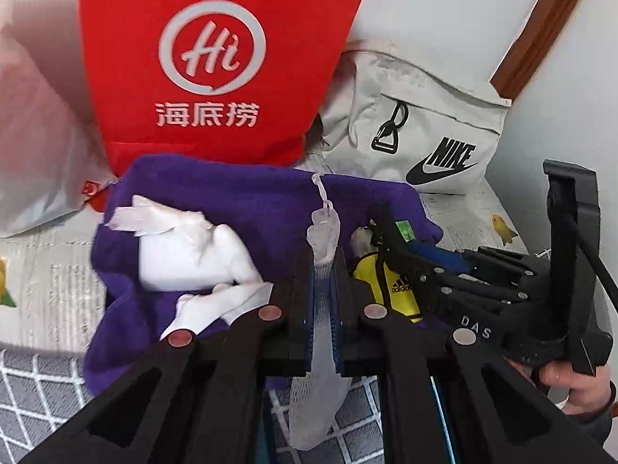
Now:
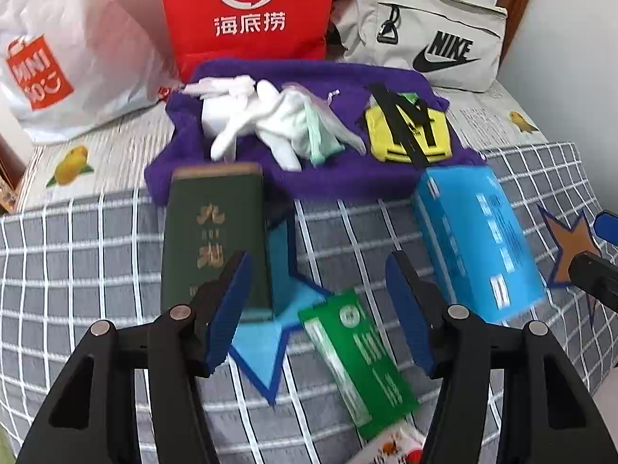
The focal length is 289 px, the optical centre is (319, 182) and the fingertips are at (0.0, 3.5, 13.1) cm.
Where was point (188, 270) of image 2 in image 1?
out of view
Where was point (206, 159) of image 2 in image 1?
[152, 337]
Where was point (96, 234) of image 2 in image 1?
[42, 408]
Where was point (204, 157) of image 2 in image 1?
[150, 330]
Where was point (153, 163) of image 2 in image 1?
[89, 359]
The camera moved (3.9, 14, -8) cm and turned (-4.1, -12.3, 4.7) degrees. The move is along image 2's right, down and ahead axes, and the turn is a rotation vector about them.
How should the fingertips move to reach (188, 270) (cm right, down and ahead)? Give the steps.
In image 1: out of view, so can't triangulate
Depth by eye ≈ 17.5 cm
Right of the camera ≈ -8.9 cm
Down from the camera ≈ 6.0 cm
Offset = (right, down, depth) - fingertips = (-8.9, 6.0, 17.5) - (0.0, 3.5, 13.1) = (-8.9, 2.5, 4.4) cm
Would the fingertips close on that exact spot? no
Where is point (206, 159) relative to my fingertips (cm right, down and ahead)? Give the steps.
In image 1: (152, 337)
Lens distortion: too large to triangulate
Depth by eye ≈ 29.0 cm
Right of the camera ≈ -12.0 cm
Down from the camera ≈ -2.4 cm
Offset = (right, down, depth) - fingertips = (-12.0, -2.4, 29.0) - (0.0, 3.5, 13.1) = (-12.0, -5.9, 15.9) cm
Would the fingertips close on that exact spot? no
